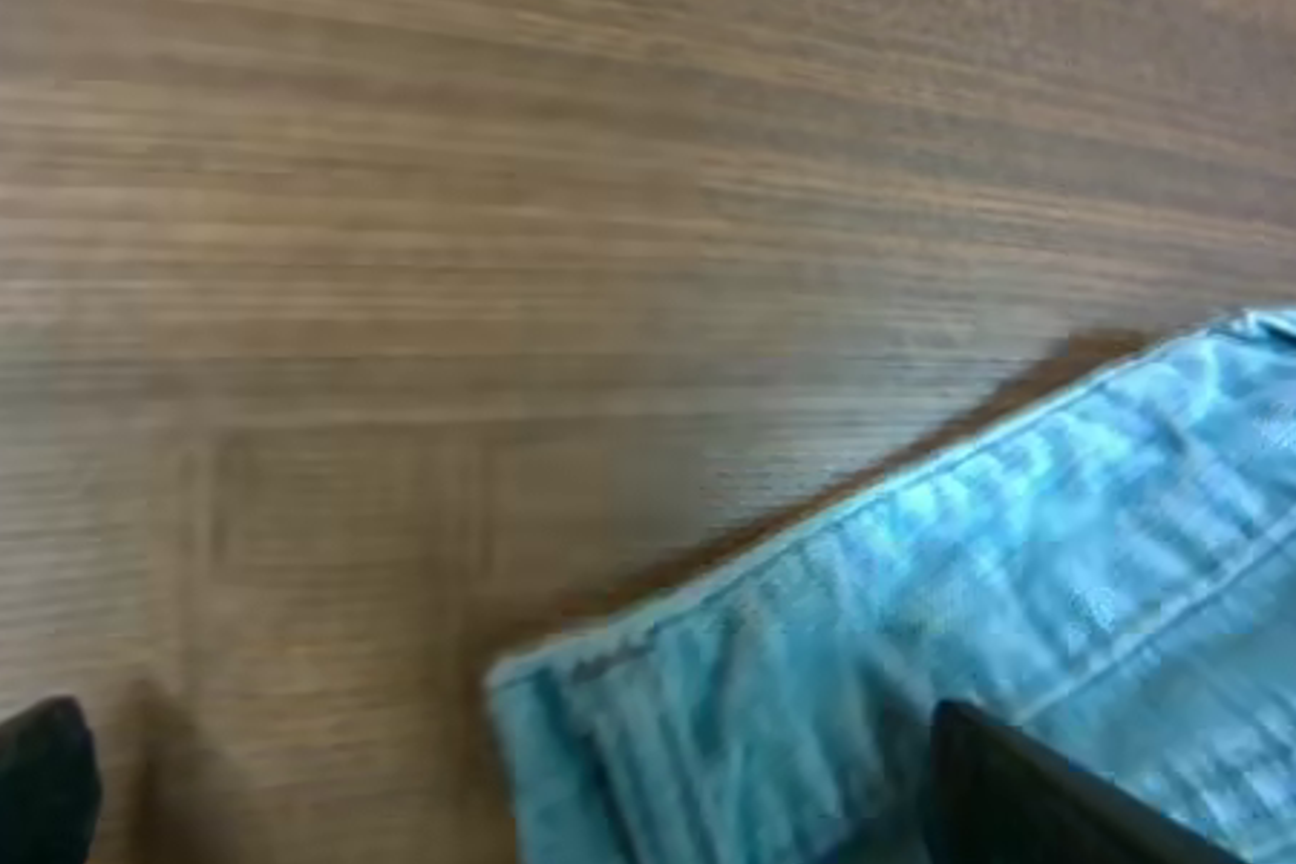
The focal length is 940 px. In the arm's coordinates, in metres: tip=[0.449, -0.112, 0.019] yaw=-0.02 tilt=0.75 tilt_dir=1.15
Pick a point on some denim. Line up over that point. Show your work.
Denim: pixel (1139, 574)
Going straight down, the gripper lands at: (426, 718)
Gap right in the image ≈ 0.130 m
Gap up in the image ≈ 0.023 m
Image right, in the arm's axes = (cos(yaw), sin(yaw)) = (cos(-0.02), sin(-0.02)) = (1.000, -0.020)
Image up, in the arm's axes = (-sin(yaw), cos(yaw)) = (0.020, 1.000)
Move = gap right * image right + gap up * image up = 0.130 * (1.000, -0.020) + 0.023 * (0.020, 1.000) = (0.130, 0.020) m
Goal = tip + move = (0.449, -0.112) + (0.130, 0.020) = (0.579, -0.092) m
Distance to move = sqrt(0.130^2 + 0.020^2) = 0.132 m
Lined up before the move (within 0.02 m)? 0.132 >= 0.02, so no
